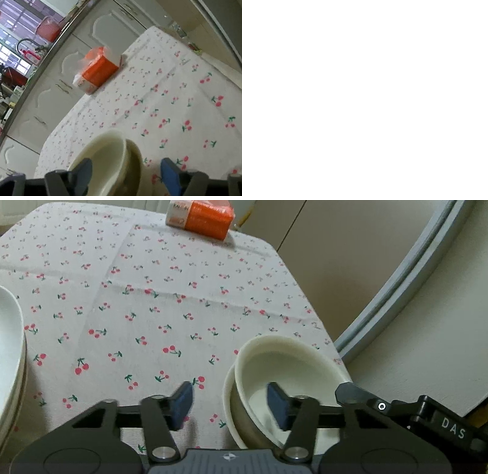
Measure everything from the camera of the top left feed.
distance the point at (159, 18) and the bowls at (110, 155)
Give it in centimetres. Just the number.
131.4
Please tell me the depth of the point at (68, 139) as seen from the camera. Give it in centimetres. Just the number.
47.1
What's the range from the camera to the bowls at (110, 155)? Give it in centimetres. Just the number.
18.3
